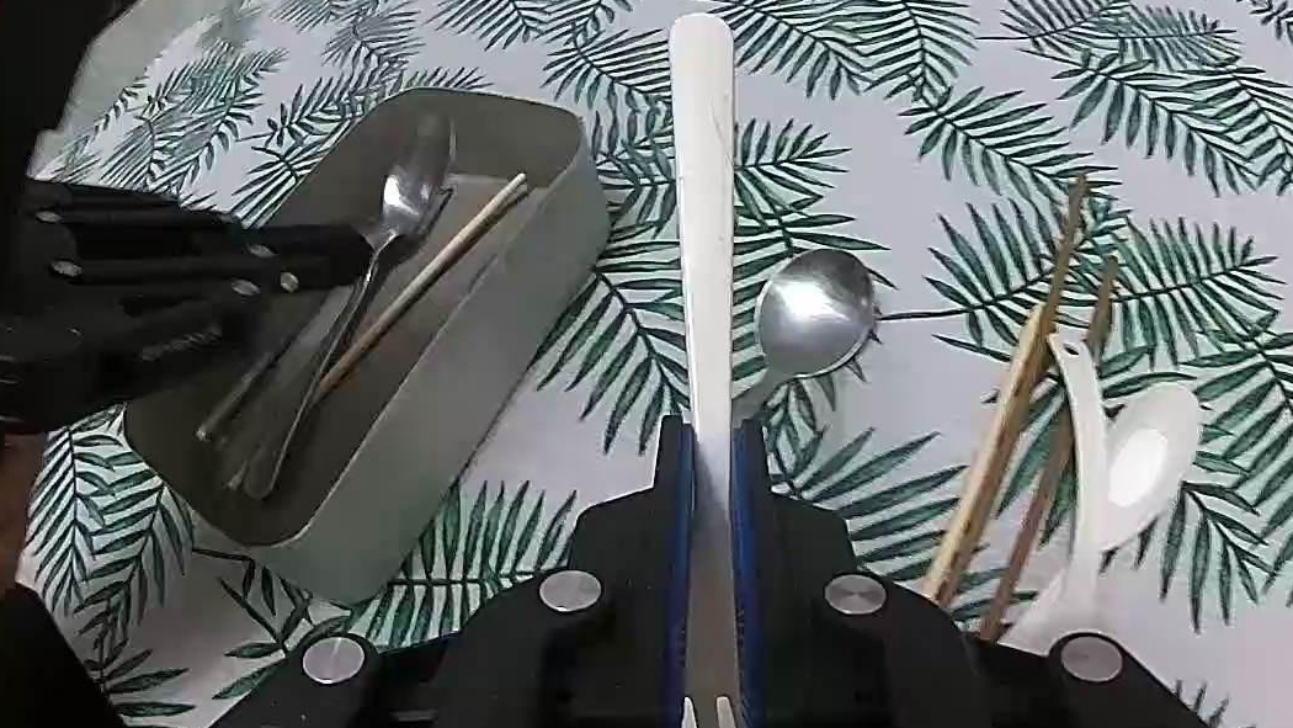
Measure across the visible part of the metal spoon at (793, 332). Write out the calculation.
Physical span ~ 3.7 cm
Endpoints: (767, 284), (817, 374)
Span in pixels = sqrt((817 - 767)**2 + (374 - 284)**2) = 103 px
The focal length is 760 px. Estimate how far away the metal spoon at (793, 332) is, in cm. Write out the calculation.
Distance from the camera = focal length * physical span / span in pixels = 760 * 3.7 / 103 = 27.3 cm
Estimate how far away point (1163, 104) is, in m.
0.351
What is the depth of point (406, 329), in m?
0.306
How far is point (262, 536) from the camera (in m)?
0.245
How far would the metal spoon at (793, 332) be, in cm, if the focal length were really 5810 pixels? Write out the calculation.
Distance from the camera = focal length * physical span / span in pixels = 5810 * 3.7 / 103 = 208.7 cm
